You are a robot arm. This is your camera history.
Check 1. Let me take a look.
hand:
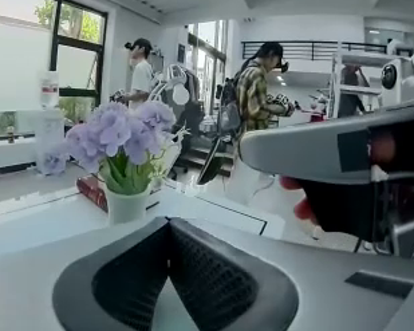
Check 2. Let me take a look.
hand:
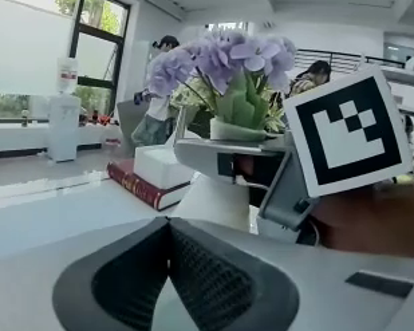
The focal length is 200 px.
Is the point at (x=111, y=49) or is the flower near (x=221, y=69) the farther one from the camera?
the point at (x=111, y=49)
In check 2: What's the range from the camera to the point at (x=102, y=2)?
about 2.23 m
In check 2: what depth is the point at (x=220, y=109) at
about 0.18 m
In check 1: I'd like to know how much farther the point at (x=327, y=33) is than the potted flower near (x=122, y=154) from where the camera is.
about 3.44 m
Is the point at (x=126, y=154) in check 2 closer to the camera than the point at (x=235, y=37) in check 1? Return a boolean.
true
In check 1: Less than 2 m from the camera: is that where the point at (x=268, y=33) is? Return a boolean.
false
